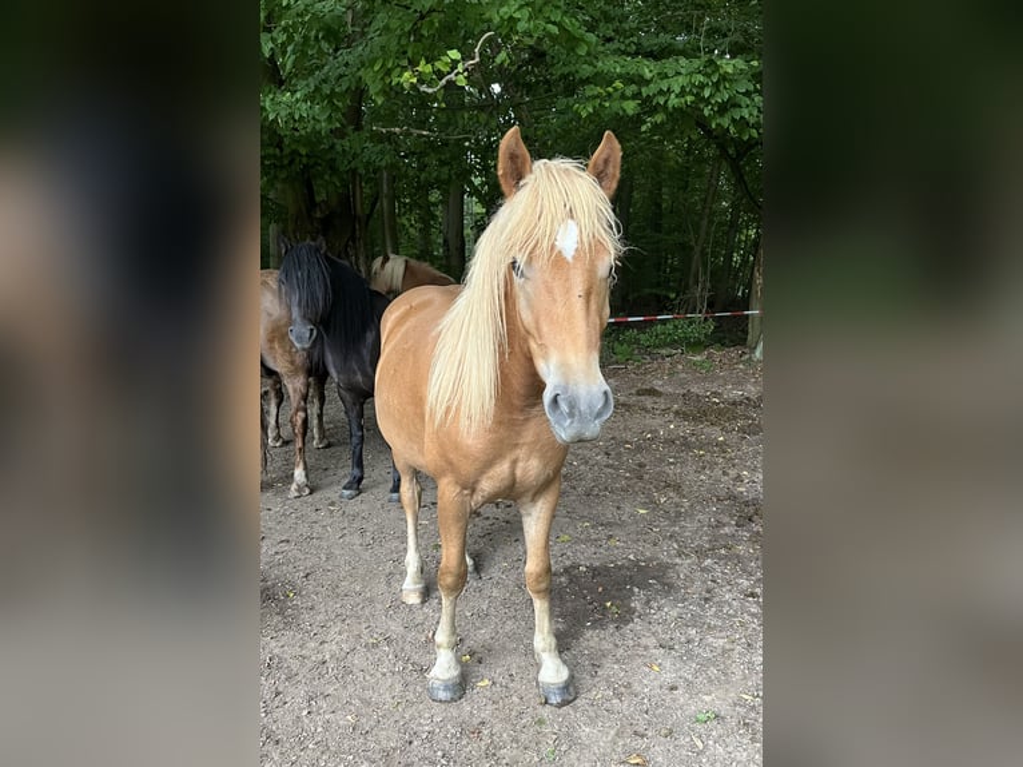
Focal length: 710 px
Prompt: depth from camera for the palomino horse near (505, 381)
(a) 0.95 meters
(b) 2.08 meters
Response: (b) 2.08 meters

